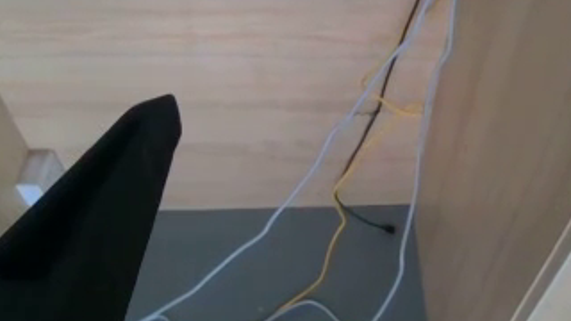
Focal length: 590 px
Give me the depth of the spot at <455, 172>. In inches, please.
Looks like 33.8 inches.

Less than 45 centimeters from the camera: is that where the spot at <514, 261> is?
no

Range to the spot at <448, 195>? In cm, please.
It's roughly 90.1 centimeters from the lens.

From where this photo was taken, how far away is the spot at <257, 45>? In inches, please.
37.3 inches or so.

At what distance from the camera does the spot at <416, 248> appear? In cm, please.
I'd estimate 117.9 centimeters.

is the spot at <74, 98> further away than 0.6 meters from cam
yes

